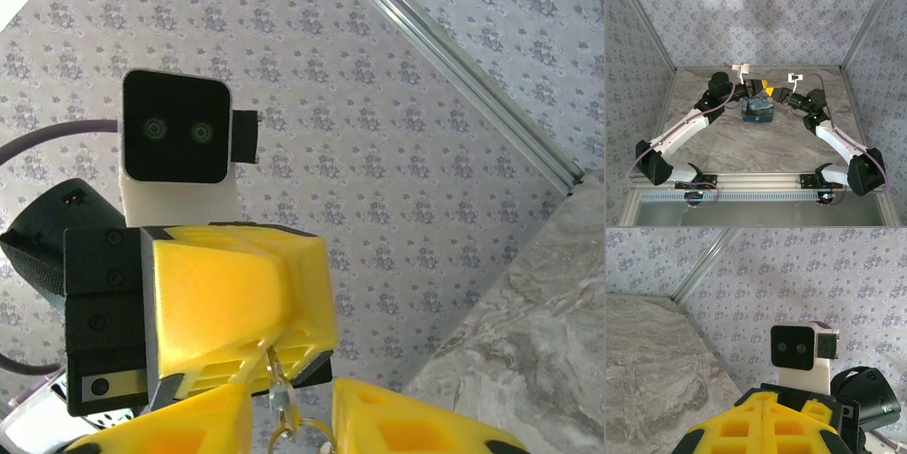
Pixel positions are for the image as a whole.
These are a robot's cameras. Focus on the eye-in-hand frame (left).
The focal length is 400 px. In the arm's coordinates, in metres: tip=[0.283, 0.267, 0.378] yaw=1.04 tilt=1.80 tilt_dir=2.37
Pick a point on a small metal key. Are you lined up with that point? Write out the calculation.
Small metal key: pixel (276, 363)
Where the gripper would land, going straight down: (292, 399)
Gap right in the image ~ 0.002 m
Gap up in the image ~ 0.009 m
Image right, in the arm's axes = (cos(yaw), sin(yaw)) = (cos(1.04), sin(1.04)) = (0.506, 0.862)
Image up, in the arm's axes = (-sin(yaw), cos(yaw)) = (-0.862, 0.506)
Move = gap right * image right + gap up * image up = 0.002 * (0.506, 0.862) + 0.009 * (-0.862, 0.506) = (-0.007, 0.006) m
Target = tip + move = (0.283, 0.267) + (-0.007, 0.006) = (0.276, 0.273) m
Length of the move = sqrt((-0.007)**2 + 0.006**2) = 0.009 m
Lined up (within 0.02 m)? 0.009 < 0.02, so yes
